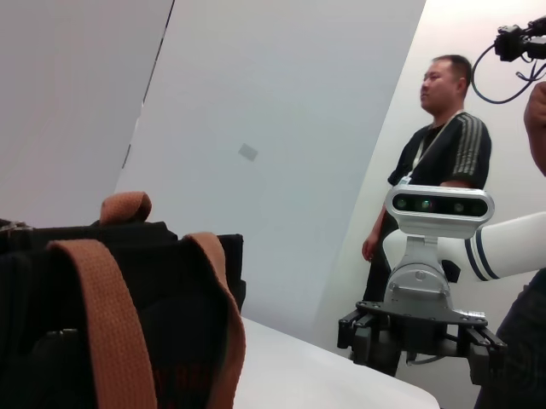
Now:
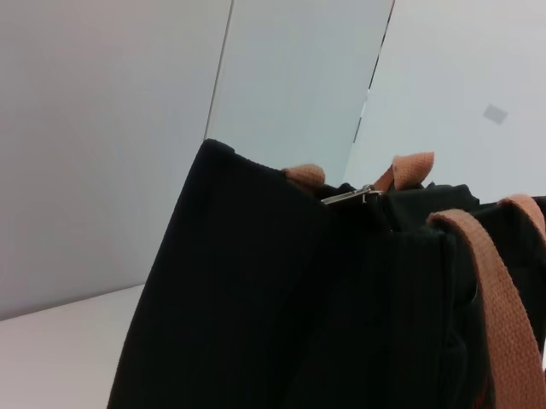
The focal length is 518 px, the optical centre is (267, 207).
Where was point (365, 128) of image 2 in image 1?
[134, 155]
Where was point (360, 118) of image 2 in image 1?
[129, 145]
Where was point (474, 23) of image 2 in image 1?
[233, 70]
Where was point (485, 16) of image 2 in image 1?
[242, 66]
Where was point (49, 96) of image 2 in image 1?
out of view
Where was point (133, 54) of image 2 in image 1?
out of view
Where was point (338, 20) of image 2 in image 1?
[101, 48]
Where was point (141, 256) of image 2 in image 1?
out of view
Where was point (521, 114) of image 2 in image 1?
[269, 154]
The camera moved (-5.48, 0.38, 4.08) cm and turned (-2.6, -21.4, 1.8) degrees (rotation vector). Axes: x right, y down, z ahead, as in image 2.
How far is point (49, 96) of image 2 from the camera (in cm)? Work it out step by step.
Same point in image 1: out of view, so can't triangulate
Depth ≈ 39.6 cm
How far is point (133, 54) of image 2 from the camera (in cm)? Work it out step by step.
Same point in image 1: out of view, so can't triangulate
Depth ≈ 44.5 cm
